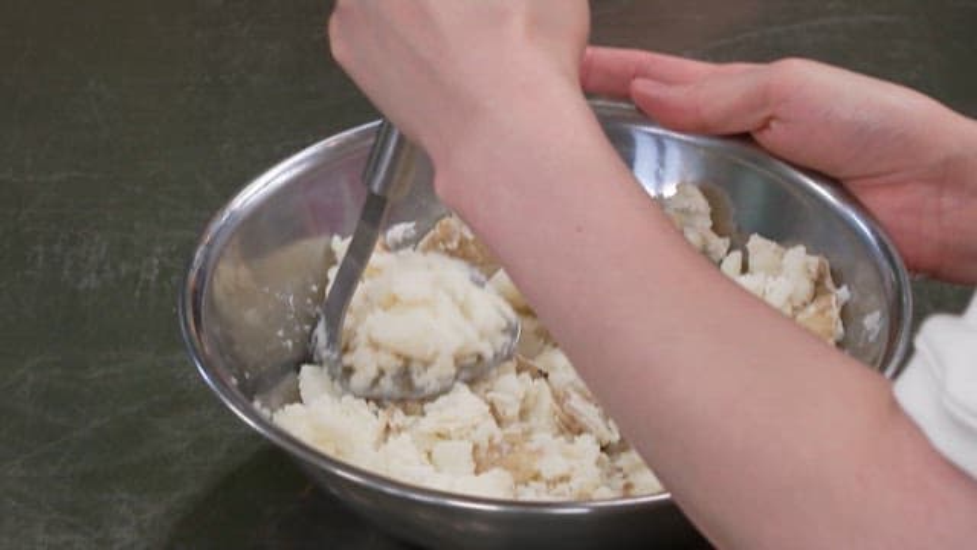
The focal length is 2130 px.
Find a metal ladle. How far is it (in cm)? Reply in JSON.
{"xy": [353, 263], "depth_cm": 85.7}
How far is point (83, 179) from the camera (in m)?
1.040
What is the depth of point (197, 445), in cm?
88.6
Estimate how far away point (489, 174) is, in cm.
71.8
